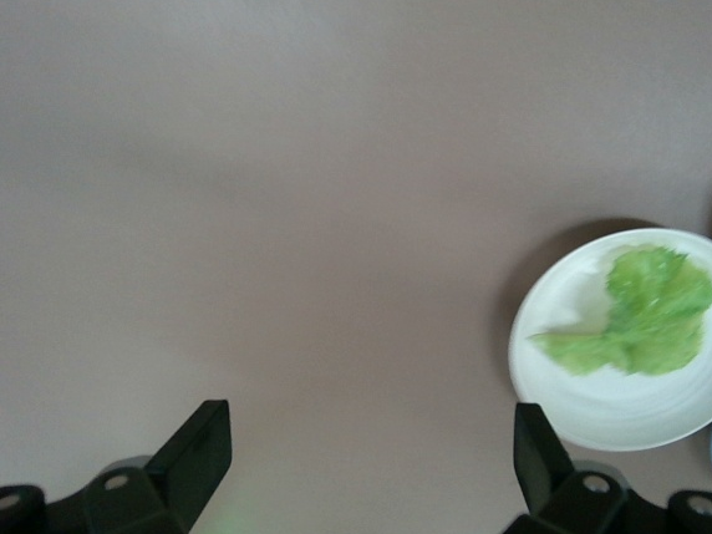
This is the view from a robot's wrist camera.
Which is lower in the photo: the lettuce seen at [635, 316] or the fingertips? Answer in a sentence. In the photo, the fingertips appear lower than the lettuce seen at [635, 316].
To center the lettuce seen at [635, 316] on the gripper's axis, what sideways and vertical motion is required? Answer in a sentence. It's 0.225m to the right and 0.027m down in the gripper's frame.
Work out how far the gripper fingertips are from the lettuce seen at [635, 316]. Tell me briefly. Something like 0.358m.
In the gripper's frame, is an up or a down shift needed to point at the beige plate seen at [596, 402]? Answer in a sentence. Shift down.
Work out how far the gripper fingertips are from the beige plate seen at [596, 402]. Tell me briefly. Something like 0.387m.
